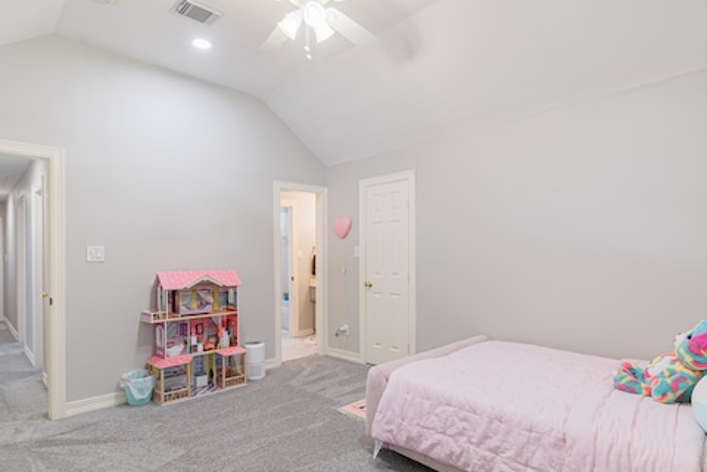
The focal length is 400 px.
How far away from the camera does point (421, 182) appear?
4231mm

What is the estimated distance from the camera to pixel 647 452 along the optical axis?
156 centimetres

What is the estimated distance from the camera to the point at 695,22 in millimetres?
2514

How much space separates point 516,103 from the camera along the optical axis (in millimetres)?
3459

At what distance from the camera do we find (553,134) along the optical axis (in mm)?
3344

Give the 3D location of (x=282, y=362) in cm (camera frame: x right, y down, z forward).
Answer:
(-85, 150, 467)

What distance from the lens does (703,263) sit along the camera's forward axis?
2.65 m

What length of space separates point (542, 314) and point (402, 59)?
2.42 m

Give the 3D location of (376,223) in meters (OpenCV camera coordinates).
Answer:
(0.25, -0.13, 4.62)

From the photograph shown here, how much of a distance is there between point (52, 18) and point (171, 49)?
82 centimetres

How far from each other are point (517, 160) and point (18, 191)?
22.6 feet

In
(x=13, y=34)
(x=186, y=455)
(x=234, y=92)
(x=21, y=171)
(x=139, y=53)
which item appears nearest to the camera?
(x=186, y=455)

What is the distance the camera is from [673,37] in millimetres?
2623

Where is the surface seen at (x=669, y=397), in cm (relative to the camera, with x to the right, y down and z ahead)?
(151, 78, 193)

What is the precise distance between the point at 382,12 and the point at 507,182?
1.72m

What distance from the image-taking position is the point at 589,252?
123 inches

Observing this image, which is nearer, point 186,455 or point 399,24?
point 186,455

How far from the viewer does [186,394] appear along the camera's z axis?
3518 millimetres

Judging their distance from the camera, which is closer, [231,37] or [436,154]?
[231,37]

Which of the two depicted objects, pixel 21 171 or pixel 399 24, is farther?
pixel 21 171

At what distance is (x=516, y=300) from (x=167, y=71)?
3805 millimetres

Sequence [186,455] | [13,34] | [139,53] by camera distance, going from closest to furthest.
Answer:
1. [186,455]
2. [13,34]
3. [139,53]

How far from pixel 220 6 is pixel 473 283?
304 cm
